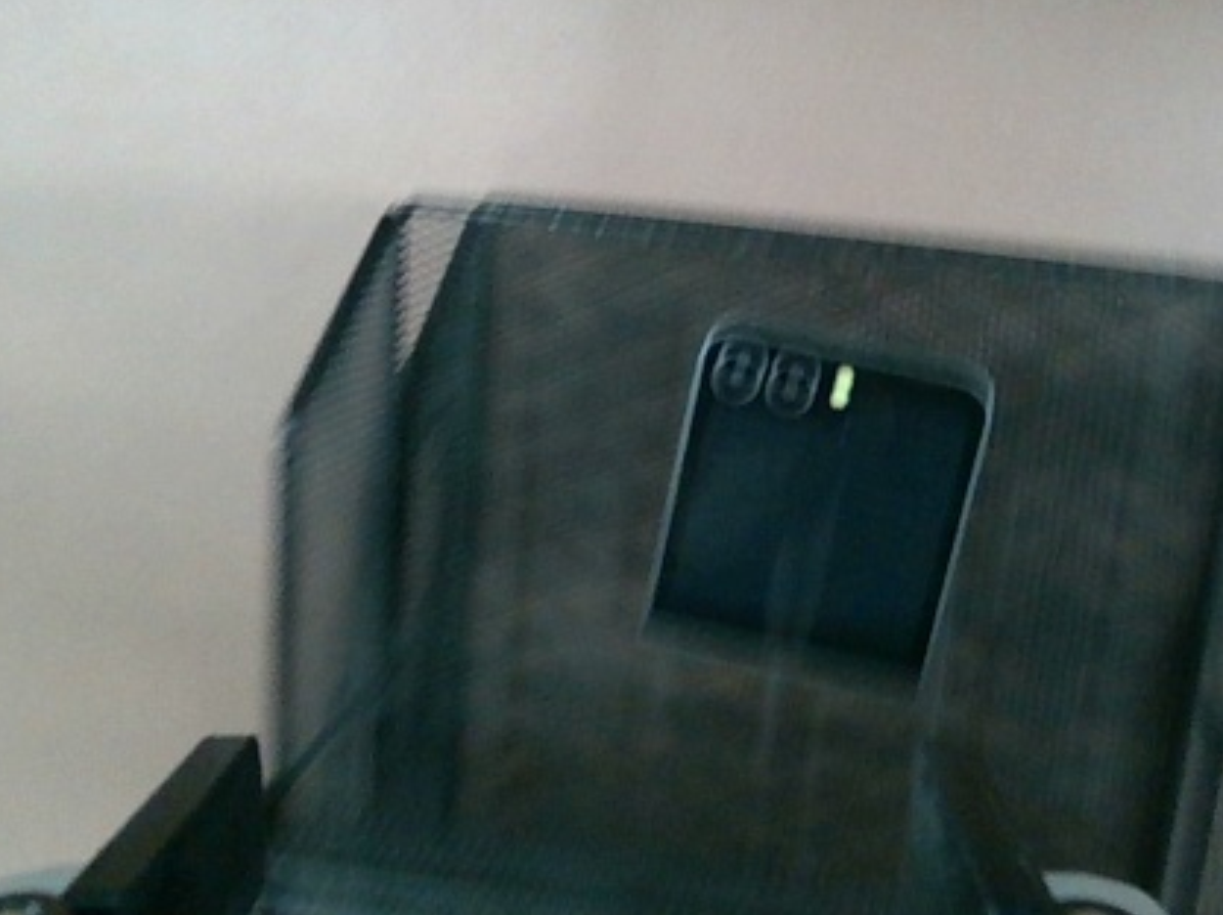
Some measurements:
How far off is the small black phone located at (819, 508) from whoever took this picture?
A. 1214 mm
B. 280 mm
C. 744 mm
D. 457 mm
B
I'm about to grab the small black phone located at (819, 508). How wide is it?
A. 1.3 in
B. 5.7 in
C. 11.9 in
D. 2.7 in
D
